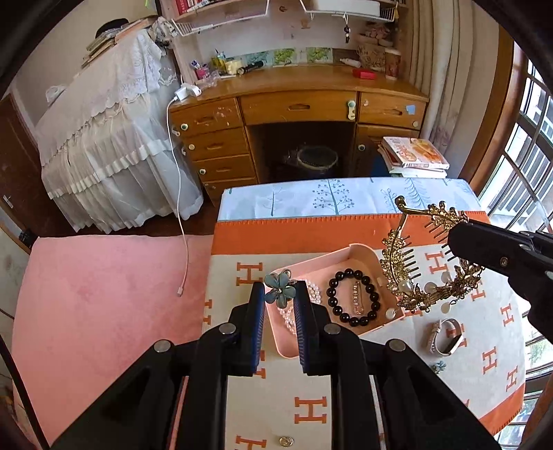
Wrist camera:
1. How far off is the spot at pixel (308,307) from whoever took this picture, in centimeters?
Around 9.5 centimeters
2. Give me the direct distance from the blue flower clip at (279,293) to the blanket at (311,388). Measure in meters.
Around 0.227 meters
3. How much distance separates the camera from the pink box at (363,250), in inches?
Around 12.3 inches
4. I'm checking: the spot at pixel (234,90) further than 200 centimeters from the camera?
No
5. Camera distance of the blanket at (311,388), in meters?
Around 0.243 meters
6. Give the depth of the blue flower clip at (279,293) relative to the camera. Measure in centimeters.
Around 12.1 centimeters
